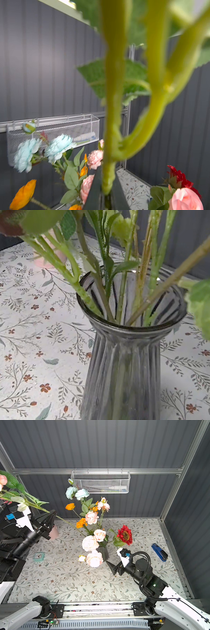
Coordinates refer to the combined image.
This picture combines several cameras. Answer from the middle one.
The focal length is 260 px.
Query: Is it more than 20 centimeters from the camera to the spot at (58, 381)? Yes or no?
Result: yes
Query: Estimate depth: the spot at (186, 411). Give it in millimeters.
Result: It's about 393 millimeters away.
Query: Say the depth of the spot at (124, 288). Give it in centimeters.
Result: Close to 24.7 centimeters.
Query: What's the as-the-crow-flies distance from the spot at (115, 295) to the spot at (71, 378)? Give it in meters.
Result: roughly 0.215 meters
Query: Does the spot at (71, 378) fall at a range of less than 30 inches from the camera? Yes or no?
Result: yes
